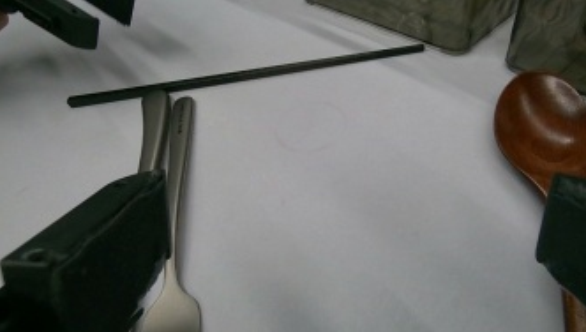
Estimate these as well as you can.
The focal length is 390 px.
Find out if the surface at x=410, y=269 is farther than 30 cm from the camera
nope
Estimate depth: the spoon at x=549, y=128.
15.9 cm
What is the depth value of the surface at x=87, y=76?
29.5 cm
